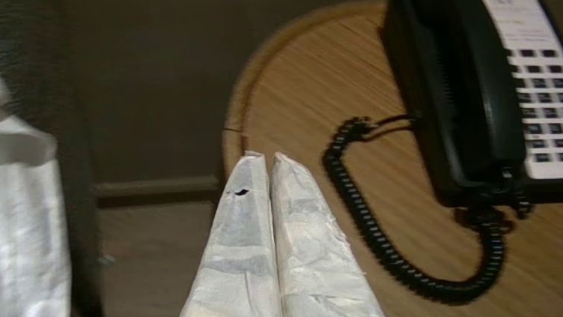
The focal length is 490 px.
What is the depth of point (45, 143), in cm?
32.0
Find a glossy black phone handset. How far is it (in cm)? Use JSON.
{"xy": [451, 72], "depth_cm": 39.7}
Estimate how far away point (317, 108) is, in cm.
42.5
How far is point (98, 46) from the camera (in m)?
0.631
